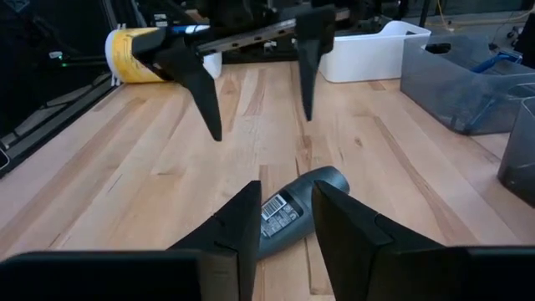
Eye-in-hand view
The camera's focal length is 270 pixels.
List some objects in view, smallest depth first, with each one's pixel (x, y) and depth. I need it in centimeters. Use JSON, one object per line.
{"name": "dark gray bottle", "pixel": [287, 218], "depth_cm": 21.6}
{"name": "translucent gray plastic bin", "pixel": [517, 170], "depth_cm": 25.4}
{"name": "translucent gray plastic bin", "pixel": [437, 74], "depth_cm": 36.9}
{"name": "blue tool", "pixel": [513, 57], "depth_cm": 40.5}

